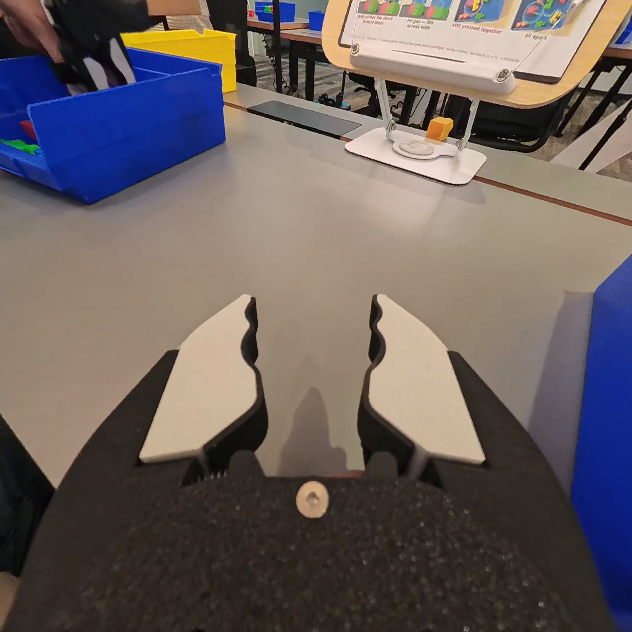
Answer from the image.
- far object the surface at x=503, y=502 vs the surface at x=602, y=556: the surface at x=602, y=556
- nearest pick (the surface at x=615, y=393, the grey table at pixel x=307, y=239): the surface at x=615, y=393
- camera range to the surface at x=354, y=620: 37 mm
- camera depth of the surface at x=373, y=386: 77 mm
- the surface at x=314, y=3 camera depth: 4454 mm
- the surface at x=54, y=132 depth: 272 mm
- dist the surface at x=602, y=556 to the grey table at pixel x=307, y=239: 307 mm
